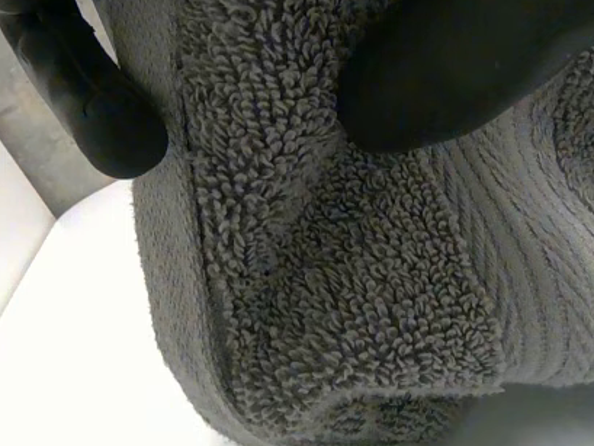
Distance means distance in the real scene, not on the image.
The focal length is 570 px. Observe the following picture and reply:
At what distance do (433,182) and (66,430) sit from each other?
0.867ft

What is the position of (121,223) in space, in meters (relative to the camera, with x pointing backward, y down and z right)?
(-0.554, 0.000, -0.171)

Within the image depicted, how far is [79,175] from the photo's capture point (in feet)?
2.271

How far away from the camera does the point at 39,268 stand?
549 millimetres

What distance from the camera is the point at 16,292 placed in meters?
0.520

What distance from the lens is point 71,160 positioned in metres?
0.683

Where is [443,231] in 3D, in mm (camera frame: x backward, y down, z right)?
(-119, 2, 30)

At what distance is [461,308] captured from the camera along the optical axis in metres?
0.120

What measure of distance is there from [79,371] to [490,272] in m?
0.296

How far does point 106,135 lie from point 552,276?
0.307 ft

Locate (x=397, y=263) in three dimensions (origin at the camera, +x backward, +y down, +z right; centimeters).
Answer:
(-11.9, 0.8, 2.1)

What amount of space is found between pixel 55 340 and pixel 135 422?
0.148m

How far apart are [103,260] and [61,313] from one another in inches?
2.62

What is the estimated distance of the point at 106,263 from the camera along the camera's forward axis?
478 mm

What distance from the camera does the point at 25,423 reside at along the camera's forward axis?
12.88 inches

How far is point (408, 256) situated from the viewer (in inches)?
4.68

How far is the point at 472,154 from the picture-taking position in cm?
11.8
